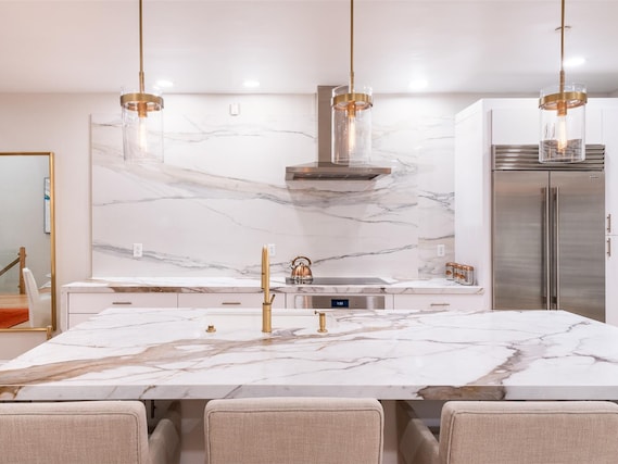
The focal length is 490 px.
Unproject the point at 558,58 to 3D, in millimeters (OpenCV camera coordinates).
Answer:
(1741, -1212, 3462)

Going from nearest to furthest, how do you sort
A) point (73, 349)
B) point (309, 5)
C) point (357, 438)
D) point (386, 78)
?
point (357, 438), point (73, 349), point (309, 5), point (386, 78)

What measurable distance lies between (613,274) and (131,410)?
3.77m

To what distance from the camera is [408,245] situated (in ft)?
14.2

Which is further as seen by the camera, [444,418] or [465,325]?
[465,325]

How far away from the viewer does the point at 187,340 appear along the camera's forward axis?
5.91ft

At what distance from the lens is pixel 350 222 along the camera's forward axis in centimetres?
433

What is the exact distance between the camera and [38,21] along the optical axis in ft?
8.96

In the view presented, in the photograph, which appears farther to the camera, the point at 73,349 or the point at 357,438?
the point at 73,349

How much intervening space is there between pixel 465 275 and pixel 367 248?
0.88 metres

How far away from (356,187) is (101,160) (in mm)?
2245

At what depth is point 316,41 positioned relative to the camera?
3.08 metres

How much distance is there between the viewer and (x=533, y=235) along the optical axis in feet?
11.9

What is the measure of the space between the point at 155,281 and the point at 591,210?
11.1ft

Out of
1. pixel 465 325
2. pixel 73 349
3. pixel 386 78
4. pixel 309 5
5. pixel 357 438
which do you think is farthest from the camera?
pixel 386 78

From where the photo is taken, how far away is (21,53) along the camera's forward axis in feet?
10.6

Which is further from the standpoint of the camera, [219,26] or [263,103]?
[263,103]

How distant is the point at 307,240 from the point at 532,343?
8.75 feet

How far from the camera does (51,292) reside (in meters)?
4.22

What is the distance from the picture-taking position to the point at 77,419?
3.60 ft

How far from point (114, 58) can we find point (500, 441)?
3.30 meters

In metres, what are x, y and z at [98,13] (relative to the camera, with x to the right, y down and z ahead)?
(-1.16, -1.20, 2.65)

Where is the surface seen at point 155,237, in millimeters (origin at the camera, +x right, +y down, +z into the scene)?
(-1346, 48, 4254)
